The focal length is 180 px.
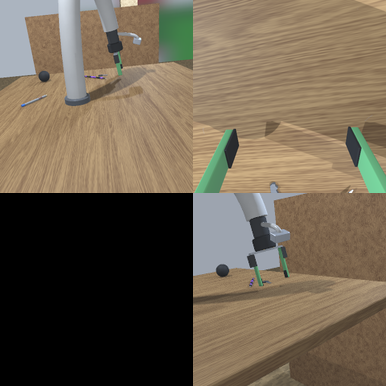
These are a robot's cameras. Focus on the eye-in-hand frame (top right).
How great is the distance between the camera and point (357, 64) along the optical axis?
0.474 feet

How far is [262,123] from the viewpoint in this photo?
17.1cm

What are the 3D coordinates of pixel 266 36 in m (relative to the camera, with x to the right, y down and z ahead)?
(-0.019, -0.050, 0.145)

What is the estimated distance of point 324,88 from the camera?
15.4 centimetres

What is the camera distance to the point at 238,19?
0.143 metres

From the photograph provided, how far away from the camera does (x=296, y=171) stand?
0.606 feet

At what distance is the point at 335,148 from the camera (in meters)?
0.171

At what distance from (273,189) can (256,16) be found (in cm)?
17.3

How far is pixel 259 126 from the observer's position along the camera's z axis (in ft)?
0.566

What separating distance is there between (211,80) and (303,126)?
0.315 feet

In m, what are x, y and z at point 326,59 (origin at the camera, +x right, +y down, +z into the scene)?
(0.031, -0.030, 0.146)

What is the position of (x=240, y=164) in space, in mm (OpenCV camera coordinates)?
(-53, 73, 190)

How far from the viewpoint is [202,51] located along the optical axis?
15.5 cm

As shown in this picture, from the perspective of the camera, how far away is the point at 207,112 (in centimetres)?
17.4

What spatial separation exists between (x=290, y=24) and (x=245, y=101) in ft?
0.262
